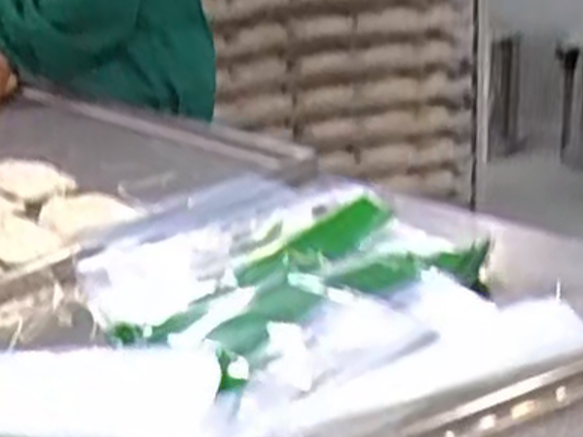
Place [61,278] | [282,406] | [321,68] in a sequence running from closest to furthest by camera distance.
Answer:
[282,406] → [61,278] → [321,68]

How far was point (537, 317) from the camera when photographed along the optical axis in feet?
3.44

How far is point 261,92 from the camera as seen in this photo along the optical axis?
7.494 ft

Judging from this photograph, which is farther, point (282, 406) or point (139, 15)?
point (139, 15)

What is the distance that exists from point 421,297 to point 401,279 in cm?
3.4

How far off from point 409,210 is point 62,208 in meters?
0.40

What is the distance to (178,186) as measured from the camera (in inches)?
53.91

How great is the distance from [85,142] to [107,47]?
0.14m

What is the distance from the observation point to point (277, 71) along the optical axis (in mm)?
2264

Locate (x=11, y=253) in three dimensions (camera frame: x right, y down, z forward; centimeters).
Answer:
(-31.0, 3.9, 119.7)

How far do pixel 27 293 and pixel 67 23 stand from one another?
51.7 centimetres

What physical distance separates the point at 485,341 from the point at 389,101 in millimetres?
1374

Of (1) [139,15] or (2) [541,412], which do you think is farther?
(1) [139,15]

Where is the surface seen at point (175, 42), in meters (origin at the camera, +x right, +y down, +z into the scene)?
(-0.174, -0.261, 1.651)

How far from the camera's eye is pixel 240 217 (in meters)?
1.21

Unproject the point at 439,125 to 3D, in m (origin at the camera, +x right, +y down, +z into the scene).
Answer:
(0.324, -0.203, 2.470)

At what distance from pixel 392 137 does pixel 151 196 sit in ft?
3.89

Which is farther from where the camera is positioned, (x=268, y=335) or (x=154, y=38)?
(x=154, y=38)

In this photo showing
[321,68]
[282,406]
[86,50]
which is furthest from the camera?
[321,68]

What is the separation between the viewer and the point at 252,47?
224.6 centimetres

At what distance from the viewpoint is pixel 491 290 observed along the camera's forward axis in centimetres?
111.7

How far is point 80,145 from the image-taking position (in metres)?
1.54

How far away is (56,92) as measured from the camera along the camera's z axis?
1663mm
